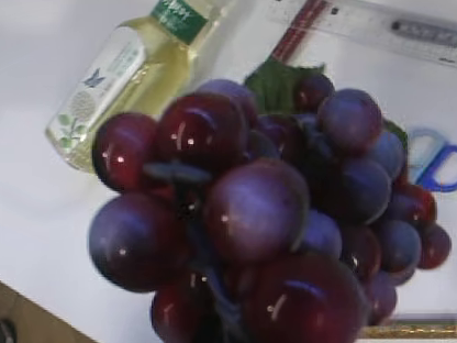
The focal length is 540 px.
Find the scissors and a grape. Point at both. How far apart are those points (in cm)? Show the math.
Scissors: pixel (428, 157), depth: about 39.1 cm
Grape: pixel (255, 214), depth: about 8.6 cm
Offset in the image plane: about 13.6 cm
Depth offset = 39.1 - 8.6 = 30.5 cm
Straight-line distance = sqrt(offset in the image plane^2 + depth offset^2) = sqrt(13.6^2 + 30.5^2) = 33.4 cm
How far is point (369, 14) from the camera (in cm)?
41.7
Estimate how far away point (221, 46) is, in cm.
48.1
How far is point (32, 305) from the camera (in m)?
1.707
